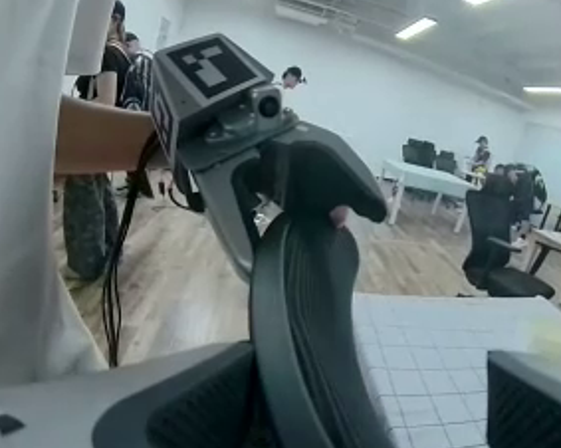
How far from the camera would you say the point at (171, 0) is in feet? Just the number.
=> 14.5
Compute the norm of the vector from the point at (425, 141) to the point at (171, 0). Answer in feet. Just the number.
=> 17.0
Estimate the camera's range to the point at (425, 141). Answer in feet. Just the number.
=> 16.7
Find the depth of the point at (135, 264). Answer in feet. Just the number.
=> 6.5
Estimate how far from the lens the point at (266, 12) is. Answer in feet. Just the number.
=> 15.6
Report the depth value at the point at (510, 46). Answer in feet. Just the number.
=> 12.9
